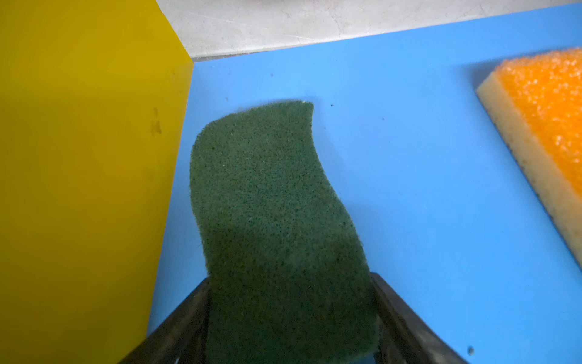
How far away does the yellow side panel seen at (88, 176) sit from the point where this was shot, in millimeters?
~82 millimeters.

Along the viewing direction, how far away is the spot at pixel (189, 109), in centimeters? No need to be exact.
~15 centimeters.

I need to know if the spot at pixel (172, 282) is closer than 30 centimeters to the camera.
Yes.

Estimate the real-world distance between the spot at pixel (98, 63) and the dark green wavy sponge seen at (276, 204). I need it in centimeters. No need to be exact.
~10 centimeters.

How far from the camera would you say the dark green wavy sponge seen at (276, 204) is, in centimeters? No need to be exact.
~10 centimeters.

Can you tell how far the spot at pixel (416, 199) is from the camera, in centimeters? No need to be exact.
~11 centimeters.

